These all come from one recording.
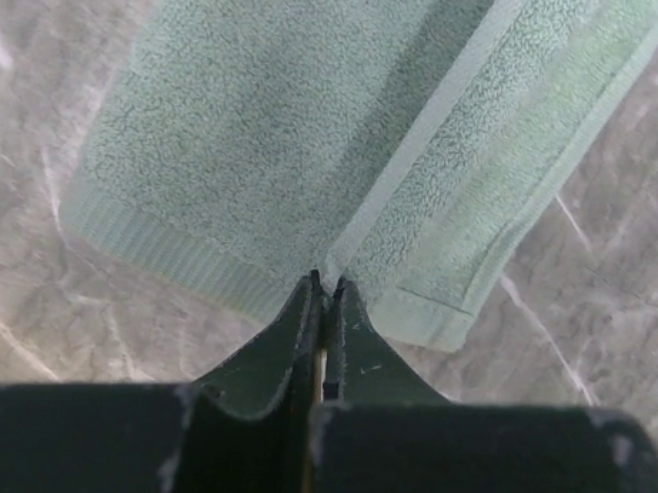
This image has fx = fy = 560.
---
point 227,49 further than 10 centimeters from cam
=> yes
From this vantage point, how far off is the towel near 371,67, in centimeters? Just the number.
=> 15.8
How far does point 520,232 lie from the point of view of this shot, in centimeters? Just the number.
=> 18.2
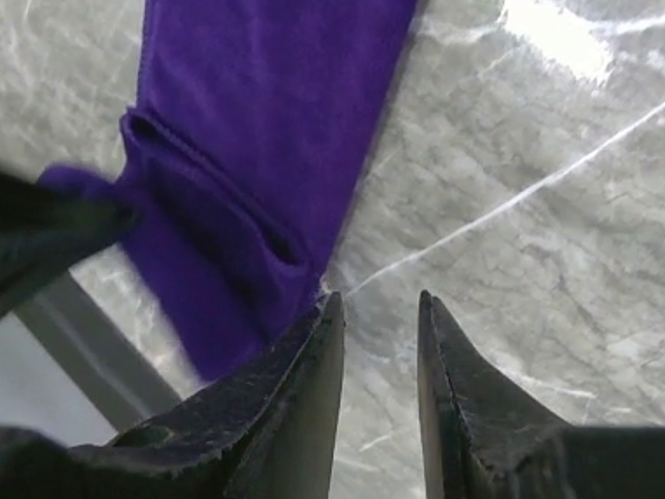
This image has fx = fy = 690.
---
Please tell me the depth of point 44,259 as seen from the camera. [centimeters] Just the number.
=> 31.0
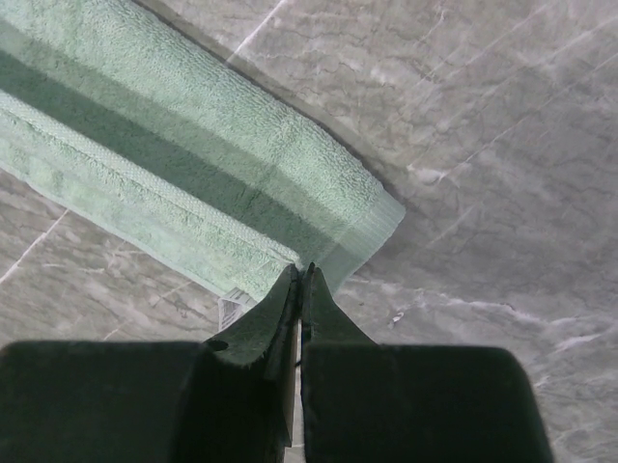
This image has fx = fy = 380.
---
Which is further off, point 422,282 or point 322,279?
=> point 422,282
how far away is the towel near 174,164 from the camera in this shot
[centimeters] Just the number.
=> 18.2
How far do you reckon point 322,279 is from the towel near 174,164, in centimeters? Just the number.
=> 10.0
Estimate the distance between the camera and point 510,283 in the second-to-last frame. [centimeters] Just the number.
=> 27.3
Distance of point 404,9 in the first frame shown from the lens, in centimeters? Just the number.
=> 15.3
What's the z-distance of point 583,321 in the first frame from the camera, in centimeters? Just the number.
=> 20.0
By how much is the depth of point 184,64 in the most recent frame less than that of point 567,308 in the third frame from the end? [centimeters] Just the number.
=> 3.3
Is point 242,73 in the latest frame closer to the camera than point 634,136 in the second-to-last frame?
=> yes
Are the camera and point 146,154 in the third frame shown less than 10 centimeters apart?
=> no
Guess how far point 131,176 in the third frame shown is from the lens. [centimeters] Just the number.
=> 18.1
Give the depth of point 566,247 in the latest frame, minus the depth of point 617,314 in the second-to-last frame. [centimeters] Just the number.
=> -7.1
